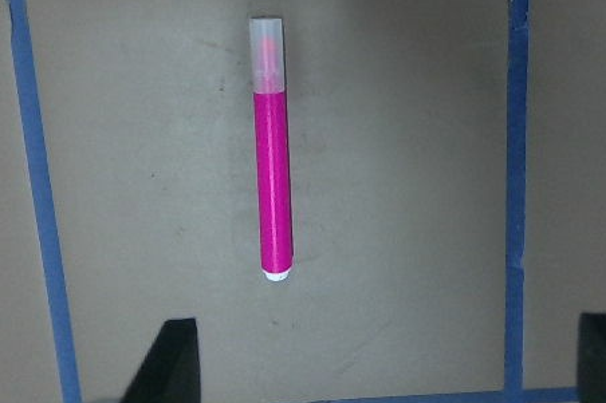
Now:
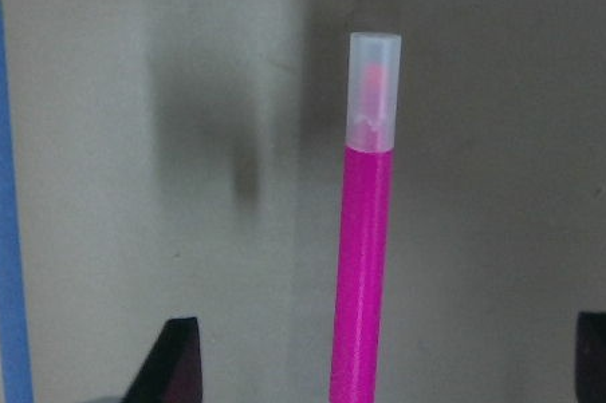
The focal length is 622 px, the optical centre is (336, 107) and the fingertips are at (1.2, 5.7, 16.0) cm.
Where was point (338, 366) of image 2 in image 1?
[264, 238]
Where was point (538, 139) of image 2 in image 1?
[383, 81]
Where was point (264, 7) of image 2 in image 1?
[194, 8]
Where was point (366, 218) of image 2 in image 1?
[270, 135]
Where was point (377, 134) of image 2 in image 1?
[270, 81]
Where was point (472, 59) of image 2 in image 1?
[331, 31]
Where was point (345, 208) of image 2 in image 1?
[257, 132]
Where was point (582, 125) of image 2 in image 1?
[411, 69]
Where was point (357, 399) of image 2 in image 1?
[278, 259]
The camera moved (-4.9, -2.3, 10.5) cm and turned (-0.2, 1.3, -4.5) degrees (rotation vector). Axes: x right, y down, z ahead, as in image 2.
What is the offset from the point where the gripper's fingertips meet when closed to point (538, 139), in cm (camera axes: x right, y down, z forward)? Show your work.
Match in image 1: (383, 81)
Lens distortion: small
Without the rotation = (383, 81) rotated by (0.2, -1.3, 4.5) degrees = (371, 82)
Shift in x = 371 - 538 = -167 px
Pixels from centre = 371 - 336 = 35 px
Depth = (focal length * move right - pixels from centre * move ahead) / shift = (622 * (-4.9) - 35 * 10.5) / (-167) = (-3047.8 - 367.5) / (-167) = -3415.3 / (-167) = 20.5 cm
Right of the camera = (x - centre x) * depth / focal length = (538 - 336) * 20.5 / 622 = 6.7 cm
Down from the camera = (y - centre y) * depth / focal length = (139 - 107) * 20.5 / 622 = 1.1 cm
Offset = (right, down, depth) - fingertips = (6.7, 1.1, 20.5) - (1.2, 5.7, 16.0) = (5.5, -4.6, 4.5) cm
Is that point where the fingertips would close? no
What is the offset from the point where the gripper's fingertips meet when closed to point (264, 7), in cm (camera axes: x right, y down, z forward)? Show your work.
Match in image 1: (194, 8)
Lens distortion: small
Without the rotation = (194, 8) rotated by (0.2, -1.3, 4.5) degrees = (187, -6)
Shift in x = 187 - 264 = -77 px
Pixels from centre = 187 - 336 = -149 px
Depth = (focal length * move right - pixels from centre * move ahead) / shift = (622 * (-4.9) - (-149) * 10.5) / (-77) = (-3047.8 - (-1564.5)) / (-77) = -1483.3 / (-77) = 19.3 cm
Right of the camera = (x - centre x) * depth / focal length = (264 - 336) * 19.3 / 622 = -2.2 cm
Down from the camera = (y - centre y) * depth / focal length = (7 - 107) * 19.3 / 622 = -3.1 cm
Offset = (right, down, depth) - fingertips = (-2.2, -3.1, 19.3) - (1.2, 5.7, 16.0) = (-3.4, -8.8, 3.3) cm
Is that point where the fingertips would close? no
